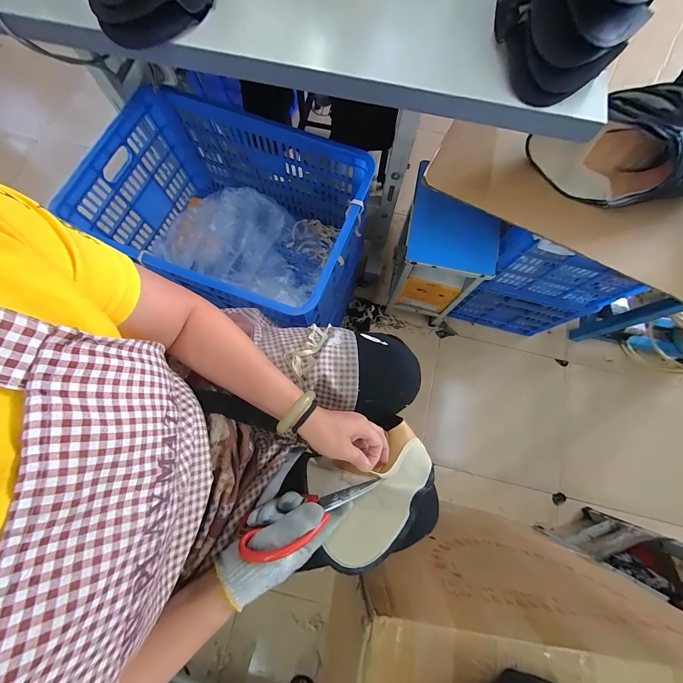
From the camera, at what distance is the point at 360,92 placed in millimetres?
486

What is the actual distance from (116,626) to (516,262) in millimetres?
910

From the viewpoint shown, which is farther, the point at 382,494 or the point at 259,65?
the point at 259,65

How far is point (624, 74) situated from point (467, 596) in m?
1.227

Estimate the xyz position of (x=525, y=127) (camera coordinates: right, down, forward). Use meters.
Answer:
(0.300, -0.349, 0.470)

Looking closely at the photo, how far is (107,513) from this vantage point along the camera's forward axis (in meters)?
0.189

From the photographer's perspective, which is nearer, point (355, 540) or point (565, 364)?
point (355, 540)

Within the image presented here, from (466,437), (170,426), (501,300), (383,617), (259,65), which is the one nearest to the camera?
(170,426)

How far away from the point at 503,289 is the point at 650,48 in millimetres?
643

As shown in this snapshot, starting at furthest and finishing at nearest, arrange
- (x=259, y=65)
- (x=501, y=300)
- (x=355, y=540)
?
(x=501, y=300) > (x=259, y=65) > (x=355, y=540)

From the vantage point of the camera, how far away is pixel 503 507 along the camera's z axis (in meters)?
0.976

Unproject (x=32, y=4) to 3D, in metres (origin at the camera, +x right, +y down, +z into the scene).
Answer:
(-0.563, -0.613, 0.525)

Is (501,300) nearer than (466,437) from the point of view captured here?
Yes

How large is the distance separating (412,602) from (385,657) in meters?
0.079

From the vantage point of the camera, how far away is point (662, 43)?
0.701m

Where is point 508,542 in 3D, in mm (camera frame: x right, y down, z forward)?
(406, 489, 702)

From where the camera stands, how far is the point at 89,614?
0.170 m

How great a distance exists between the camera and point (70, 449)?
17.4 centimetres

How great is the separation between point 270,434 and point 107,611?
0.925 feet

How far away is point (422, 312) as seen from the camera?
104.1 cm

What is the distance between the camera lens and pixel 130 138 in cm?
68.9

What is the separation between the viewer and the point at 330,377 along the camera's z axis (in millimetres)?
416

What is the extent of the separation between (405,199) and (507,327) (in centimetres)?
65.5
